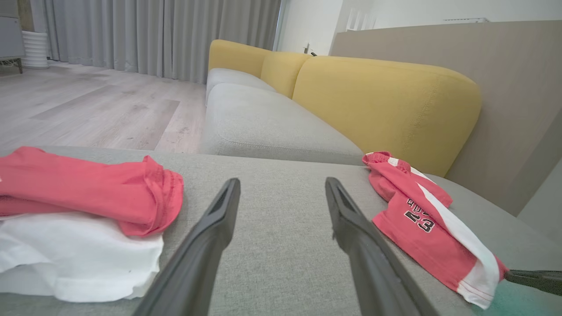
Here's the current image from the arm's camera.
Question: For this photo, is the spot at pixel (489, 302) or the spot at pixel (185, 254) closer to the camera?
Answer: The spot at pixel (185, 254).

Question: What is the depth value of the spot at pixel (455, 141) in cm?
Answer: 75.2 centimeters.

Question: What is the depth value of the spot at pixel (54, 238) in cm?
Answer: 15.6 centimeters.

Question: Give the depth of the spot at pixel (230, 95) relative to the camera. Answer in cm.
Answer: 106.4 centimeters.

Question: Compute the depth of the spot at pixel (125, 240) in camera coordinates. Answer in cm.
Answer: 17.9 centimeters.

